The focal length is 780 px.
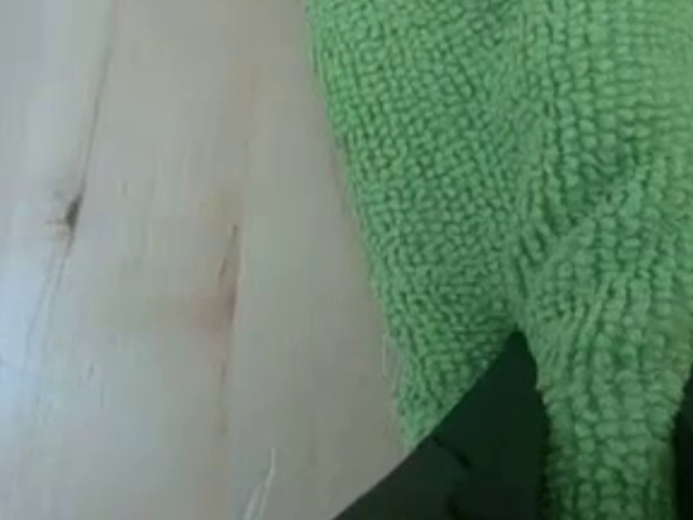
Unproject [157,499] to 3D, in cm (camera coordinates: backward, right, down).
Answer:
(-12.6, -2.7, 3.6)

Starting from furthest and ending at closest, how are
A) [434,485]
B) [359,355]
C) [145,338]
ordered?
1. [145,338]
2. [359,355]
3. [434,485]

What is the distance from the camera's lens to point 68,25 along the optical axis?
147mm

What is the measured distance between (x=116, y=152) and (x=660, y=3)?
9.2 centimetres

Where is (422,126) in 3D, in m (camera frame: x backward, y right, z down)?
(-0.104, 0.010, -0.018)

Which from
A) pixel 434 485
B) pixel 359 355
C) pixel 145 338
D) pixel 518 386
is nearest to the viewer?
pixel 434 485

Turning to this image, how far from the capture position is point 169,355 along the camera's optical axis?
130 millimetres

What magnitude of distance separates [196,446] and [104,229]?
39mm

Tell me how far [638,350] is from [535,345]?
0.013 meters

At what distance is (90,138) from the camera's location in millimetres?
142

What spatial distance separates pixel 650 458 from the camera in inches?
3.12

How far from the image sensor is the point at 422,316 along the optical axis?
0.337 ft

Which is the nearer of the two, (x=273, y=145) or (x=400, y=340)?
(x=400, y=340)

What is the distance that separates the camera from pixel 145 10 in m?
0.142

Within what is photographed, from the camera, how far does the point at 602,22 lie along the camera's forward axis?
86mm

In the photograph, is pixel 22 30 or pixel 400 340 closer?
pixel 400 340

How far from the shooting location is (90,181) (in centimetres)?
14.0

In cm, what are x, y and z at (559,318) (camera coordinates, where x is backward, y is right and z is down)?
(-8.5, 2.4, 0.7)

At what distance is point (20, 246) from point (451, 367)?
81mm

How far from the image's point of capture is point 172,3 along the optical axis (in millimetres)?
141

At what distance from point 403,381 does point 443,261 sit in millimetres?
17

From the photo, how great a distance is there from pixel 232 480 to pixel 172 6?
0.080 meters

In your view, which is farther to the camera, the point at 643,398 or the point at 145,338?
the point at 145,338
